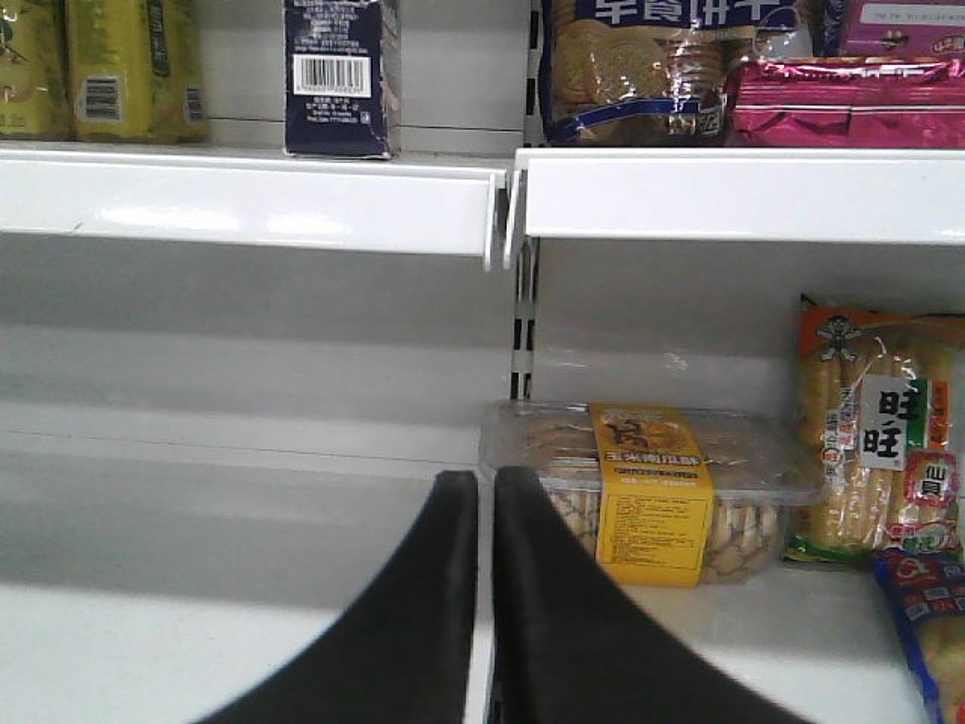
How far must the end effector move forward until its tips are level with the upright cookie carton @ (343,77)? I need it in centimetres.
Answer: That'd be 22.0 cm.
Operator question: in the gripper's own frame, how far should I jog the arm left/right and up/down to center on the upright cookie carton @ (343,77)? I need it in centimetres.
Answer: The gripper should go 5.4 cm to the left and 6.0 cm up.
